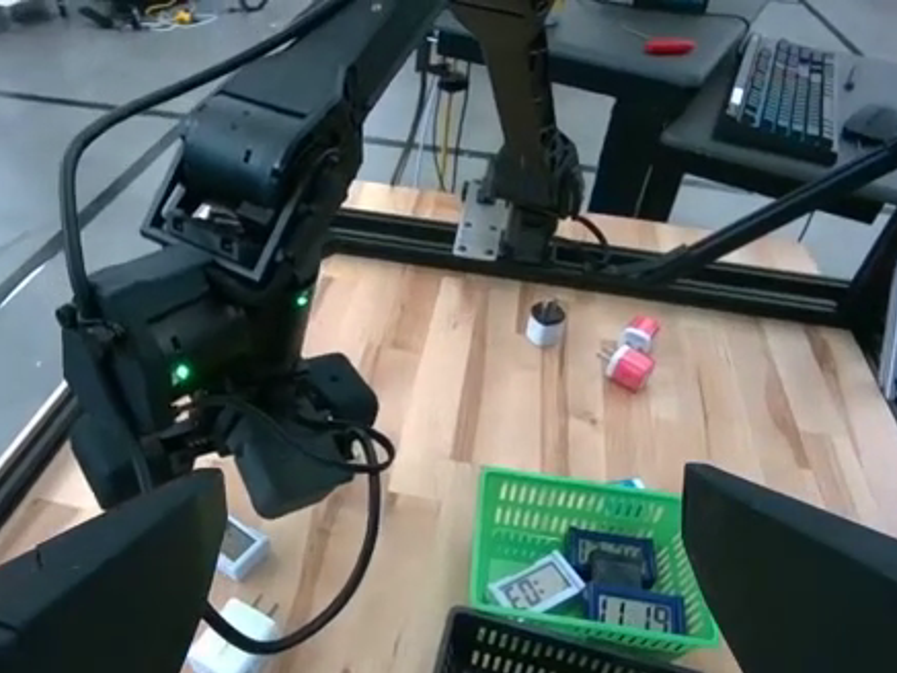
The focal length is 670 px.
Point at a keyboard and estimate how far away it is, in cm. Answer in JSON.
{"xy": [781, 113], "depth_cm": 88.6}
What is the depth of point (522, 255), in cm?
74.3
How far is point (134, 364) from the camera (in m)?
0.30
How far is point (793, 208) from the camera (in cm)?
64.0
